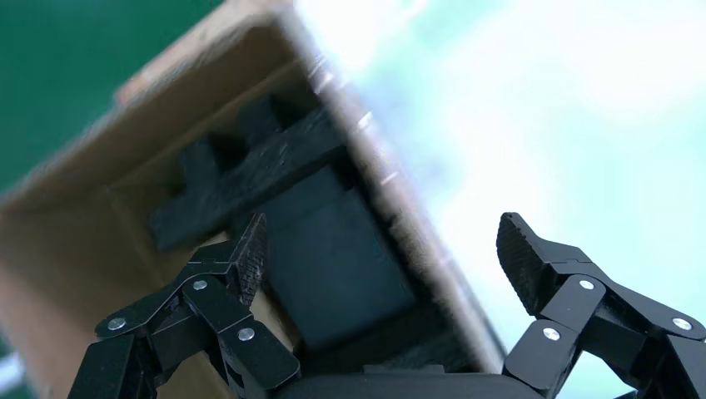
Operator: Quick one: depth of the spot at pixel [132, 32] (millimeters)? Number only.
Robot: 380
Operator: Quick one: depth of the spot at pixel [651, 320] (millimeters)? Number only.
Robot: 91
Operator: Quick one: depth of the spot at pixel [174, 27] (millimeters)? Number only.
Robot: 377
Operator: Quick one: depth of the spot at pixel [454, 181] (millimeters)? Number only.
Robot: 396
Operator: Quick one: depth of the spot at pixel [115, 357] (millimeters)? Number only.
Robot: 81
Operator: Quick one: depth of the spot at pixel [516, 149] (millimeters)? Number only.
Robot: 388
